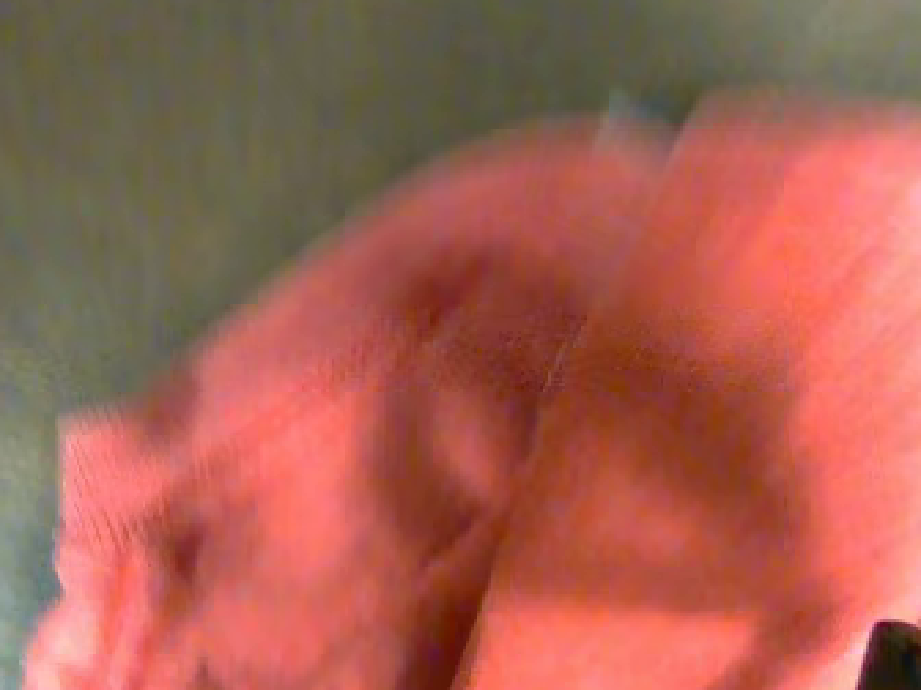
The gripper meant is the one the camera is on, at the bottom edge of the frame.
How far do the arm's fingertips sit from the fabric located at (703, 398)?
about 8.0 centimeters
